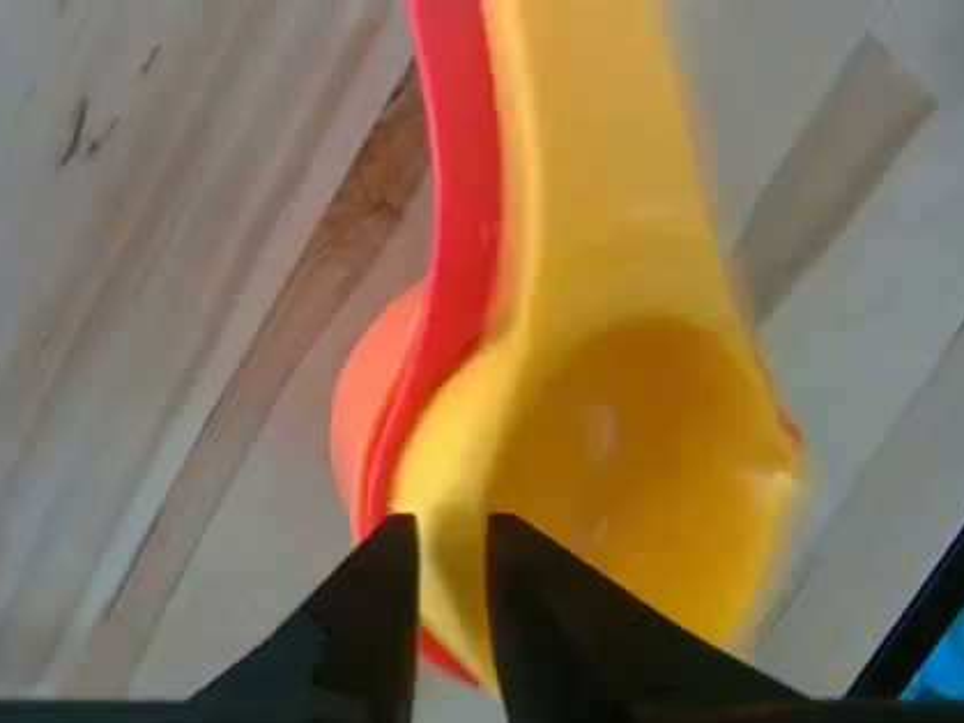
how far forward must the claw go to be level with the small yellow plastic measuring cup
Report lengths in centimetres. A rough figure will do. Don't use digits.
Two centimetres.
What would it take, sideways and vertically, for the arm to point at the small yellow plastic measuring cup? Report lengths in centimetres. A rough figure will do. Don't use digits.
Three centimetres right / one centimetre up.
